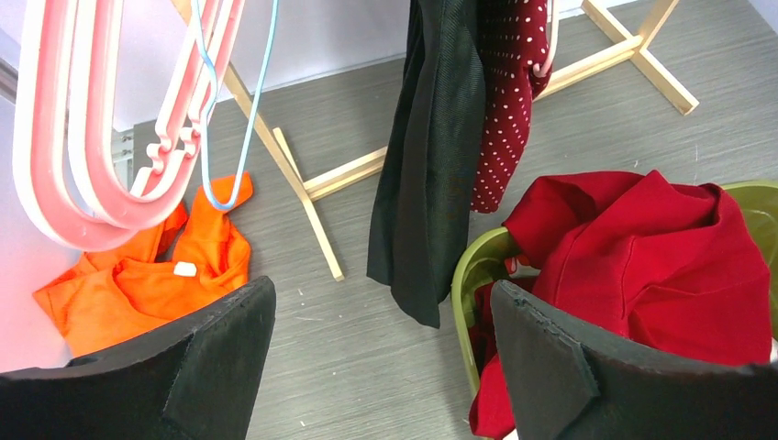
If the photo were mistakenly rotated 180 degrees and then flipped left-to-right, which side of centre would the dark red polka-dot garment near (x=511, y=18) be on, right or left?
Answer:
Right.
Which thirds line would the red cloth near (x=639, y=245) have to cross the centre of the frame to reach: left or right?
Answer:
Left.
